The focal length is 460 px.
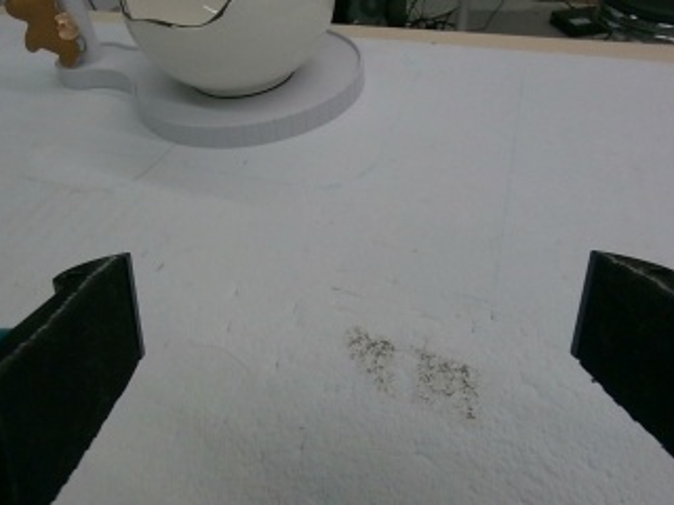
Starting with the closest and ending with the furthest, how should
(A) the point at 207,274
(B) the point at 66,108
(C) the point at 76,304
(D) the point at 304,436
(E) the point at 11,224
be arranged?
(C) the point at 76,304 → (D) the point at 304,436 → (A) the point at 207,274 → (E) the point at 11,224 → (B) the point at 66,108

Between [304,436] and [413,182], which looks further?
[413,182]

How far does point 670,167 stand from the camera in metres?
0.250

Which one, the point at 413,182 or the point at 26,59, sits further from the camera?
the point at 26,59

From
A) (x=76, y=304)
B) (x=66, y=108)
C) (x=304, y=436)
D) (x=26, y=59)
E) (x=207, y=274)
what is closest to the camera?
(x=76, y=304)

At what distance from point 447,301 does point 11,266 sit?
21.1 centimetres

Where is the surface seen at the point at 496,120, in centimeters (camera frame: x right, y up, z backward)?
(9.7, 8.1, -28.8)

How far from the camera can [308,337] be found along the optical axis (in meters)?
0.184

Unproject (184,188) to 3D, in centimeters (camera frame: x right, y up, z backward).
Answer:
(-8.7, 3.7, -25.6)

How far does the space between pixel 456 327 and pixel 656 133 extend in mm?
187

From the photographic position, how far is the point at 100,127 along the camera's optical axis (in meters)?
0.309

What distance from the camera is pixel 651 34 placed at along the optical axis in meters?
0.877

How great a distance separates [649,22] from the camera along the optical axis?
0.868 m

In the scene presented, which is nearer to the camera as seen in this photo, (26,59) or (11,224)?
(11,224)

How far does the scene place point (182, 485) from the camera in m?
0.146

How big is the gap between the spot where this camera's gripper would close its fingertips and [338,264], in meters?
0.099

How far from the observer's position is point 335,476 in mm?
147

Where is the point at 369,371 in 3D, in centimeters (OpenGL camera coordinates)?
(1.2, -4.5, -17.3)

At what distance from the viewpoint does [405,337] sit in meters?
0.183

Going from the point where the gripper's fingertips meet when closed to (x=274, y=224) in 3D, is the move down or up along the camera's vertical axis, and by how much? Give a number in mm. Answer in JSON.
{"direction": "up", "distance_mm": 21}

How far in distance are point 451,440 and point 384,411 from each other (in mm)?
24

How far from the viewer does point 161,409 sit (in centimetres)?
16.5

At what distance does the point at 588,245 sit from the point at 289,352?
0.469 feet

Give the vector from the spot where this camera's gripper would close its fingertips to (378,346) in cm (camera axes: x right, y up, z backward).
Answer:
(1.4, -3.0, -6.8)

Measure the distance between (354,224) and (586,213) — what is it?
0.111 meters

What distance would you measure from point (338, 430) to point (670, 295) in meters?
0.112

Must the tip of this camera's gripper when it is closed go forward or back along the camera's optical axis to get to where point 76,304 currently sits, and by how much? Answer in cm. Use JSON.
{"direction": "back", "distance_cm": 4.5}
